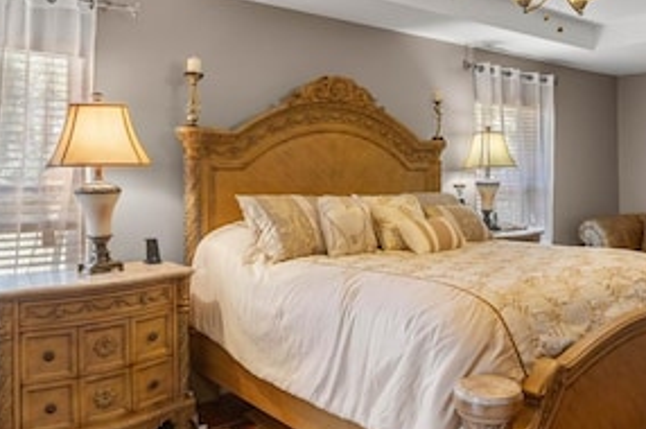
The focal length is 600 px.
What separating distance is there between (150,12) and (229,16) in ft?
1.55

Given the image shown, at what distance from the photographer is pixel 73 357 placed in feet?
9.09

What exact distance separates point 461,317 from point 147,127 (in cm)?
222

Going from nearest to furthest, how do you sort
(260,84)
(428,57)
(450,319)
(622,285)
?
(450,319), (622,285), (260,84), (428,57)

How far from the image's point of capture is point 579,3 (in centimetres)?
236

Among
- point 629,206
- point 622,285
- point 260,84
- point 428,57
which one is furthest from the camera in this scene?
point 629,206

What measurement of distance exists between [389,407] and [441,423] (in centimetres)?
24

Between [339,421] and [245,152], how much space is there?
1761 mm

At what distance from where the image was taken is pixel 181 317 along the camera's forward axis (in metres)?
3.04

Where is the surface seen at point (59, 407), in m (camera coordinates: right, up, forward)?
(-1.08, -0.80, 2.77)

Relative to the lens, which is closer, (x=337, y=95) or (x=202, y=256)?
(x=202, y=256)

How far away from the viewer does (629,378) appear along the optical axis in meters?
2.16

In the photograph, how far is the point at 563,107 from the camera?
18.6ft

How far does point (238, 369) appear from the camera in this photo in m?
3.12

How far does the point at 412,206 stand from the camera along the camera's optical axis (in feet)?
11.4

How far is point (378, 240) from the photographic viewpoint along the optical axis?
3294 mm

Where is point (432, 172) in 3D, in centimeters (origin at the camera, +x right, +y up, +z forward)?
(85, 32, 443)

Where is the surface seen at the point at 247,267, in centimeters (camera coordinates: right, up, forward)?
(-34, -25, 301)

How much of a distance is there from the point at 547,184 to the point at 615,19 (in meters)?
1.55

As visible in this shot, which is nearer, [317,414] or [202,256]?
[317,414]

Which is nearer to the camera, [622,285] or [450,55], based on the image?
[622,285]

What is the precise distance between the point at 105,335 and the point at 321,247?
1.05 m

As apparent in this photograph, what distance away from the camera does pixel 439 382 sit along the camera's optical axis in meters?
1.86
